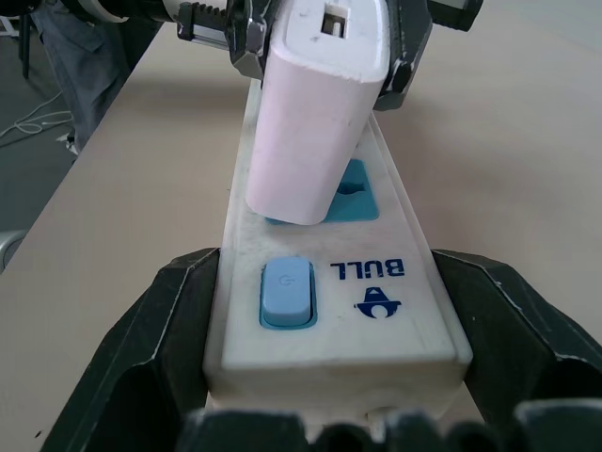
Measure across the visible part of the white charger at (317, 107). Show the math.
Physical span ≈ 2.3 cm
Edge pixels: (261, 98), (368, 117)
Apparent span = √((368 − 261)² + (117 − 98)²) = 109 px
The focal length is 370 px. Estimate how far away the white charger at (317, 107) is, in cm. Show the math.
Depth = focal length × physical span ÷ apparent span = 370 × 2.3 ÷ 109 = 7.8 cm
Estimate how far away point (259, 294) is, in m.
0.09
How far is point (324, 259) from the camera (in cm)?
9.3
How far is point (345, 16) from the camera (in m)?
0.08
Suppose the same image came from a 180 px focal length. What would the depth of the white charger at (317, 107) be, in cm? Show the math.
Depth = focal length × physical span ÷ apparent span = 180 × 2.3 ÷ 109 = 3.8 cm
